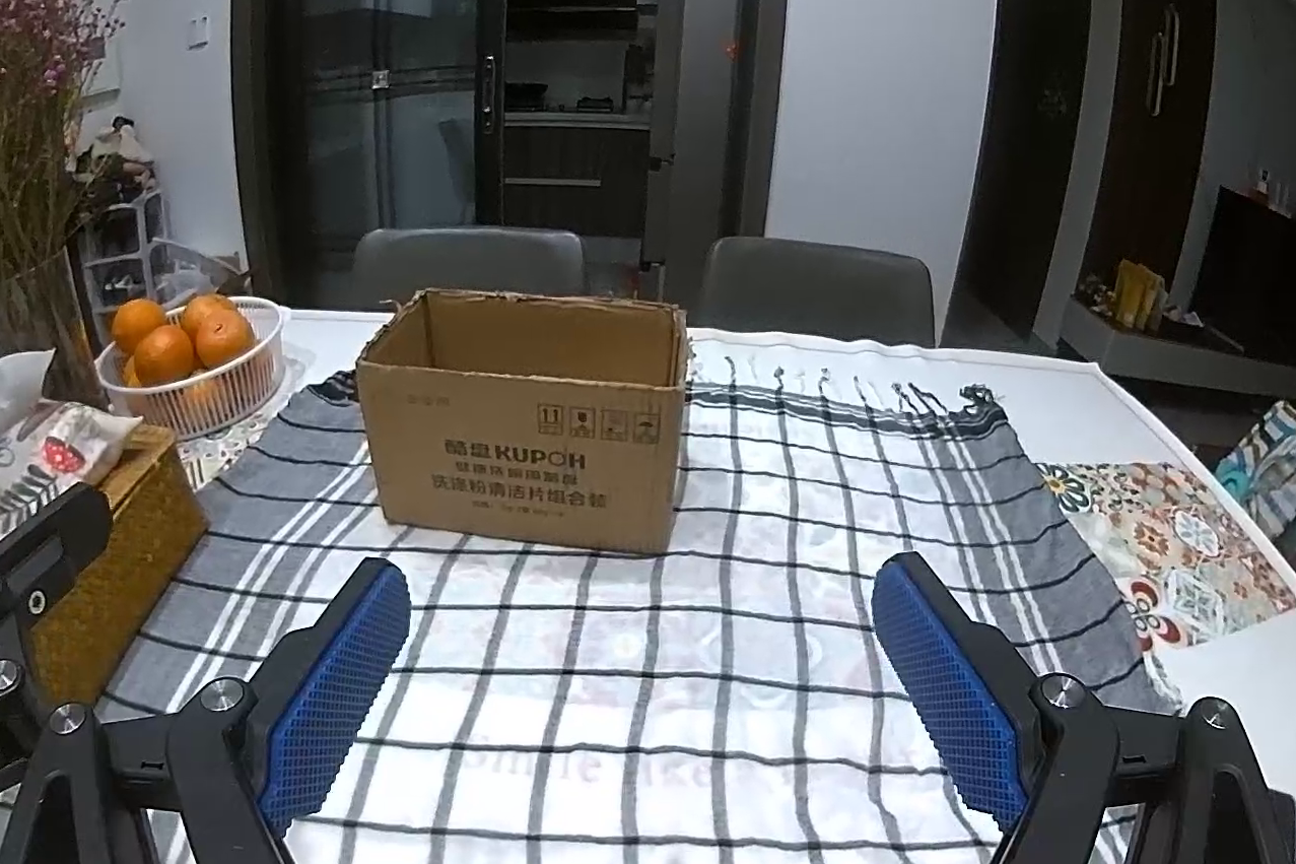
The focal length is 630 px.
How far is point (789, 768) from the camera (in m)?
0.31
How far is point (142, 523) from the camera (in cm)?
35.5
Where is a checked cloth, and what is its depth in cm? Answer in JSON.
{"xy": [732, 706], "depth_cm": 35.6}
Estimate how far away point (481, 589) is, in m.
0.43
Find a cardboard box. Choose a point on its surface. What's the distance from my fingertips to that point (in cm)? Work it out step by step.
Where the fingertips would meet: at (643, 561), depth ≈ 12.9 cm
Cardboard box: at (524, 421), depth ≈ 41.8 cm
Forward = object depth − fingertip depth = 41.8 − 12.9 = 28.9 cm
Right of the fingertips ≈ -7.8 cm
Down from the fingertips ≈ -1.4 cm
Total distance = √(forward² + right² + down²) = √(28.9² + (-7.8)² + (-1.4)²) = 30.0 cm
